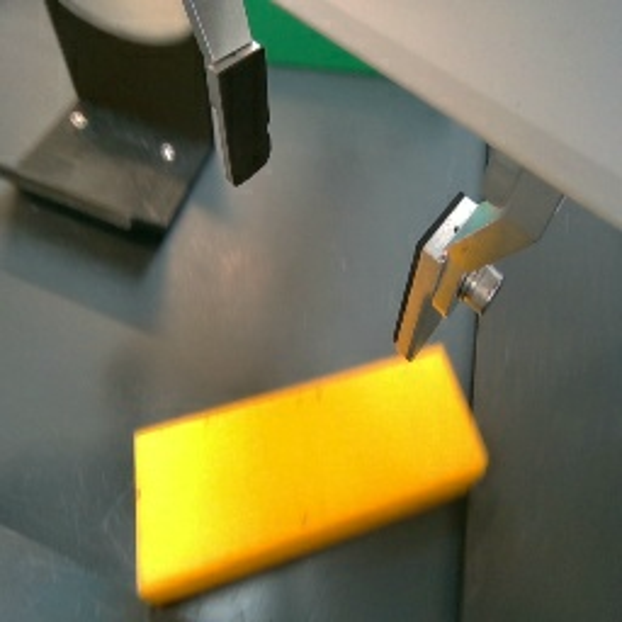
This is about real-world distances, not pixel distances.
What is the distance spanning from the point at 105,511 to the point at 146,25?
23.2 centimetres

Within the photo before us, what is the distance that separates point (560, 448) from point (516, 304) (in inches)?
2.82

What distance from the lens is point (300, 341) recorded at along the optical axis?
0.741 feet

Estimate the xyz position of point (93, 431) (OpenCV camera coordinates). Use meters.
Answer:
(-0.109, 0.047, 0.195)

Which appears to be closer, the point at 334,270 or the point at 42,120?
the point at 334,270

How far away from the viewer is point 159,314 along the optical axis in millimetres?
228

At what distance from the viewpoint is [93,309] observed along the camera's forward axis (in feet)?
0.74

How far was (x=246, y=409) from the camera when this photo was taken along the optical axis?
0.17m

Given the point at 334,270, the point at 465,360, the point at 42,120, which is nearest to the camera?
the point at 465,360

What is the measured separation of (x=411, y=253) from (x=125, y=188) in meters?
0.20

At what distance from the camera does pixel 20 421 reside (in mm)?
194

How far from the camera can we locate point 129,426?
0.646ft

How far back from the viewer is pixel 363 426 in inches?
6.77

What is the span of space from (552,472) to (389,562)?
77mm

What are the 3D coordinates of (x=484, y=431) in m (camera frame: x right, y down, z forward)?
(0.093, 0.046, 0.194)

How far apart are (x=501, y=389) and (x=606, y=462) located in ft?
0.17

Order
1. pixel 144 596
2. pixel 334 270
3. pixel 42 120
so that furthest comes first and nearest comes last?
1. pixel 42 120
2. pixel 334 270
3. pixel 144 596

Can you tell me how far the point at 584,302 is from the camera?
18.7 centimetres

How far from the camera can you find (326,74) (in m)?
0.35

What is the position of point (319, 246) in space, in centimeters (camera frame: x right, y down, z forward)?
(1.1, -3.3, 26.0)

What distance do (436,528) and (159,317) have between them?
0.17m

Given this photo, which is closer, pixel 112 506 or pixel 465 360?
pixel 112 506

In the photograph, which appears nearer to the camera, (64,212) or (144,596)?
(144,596)
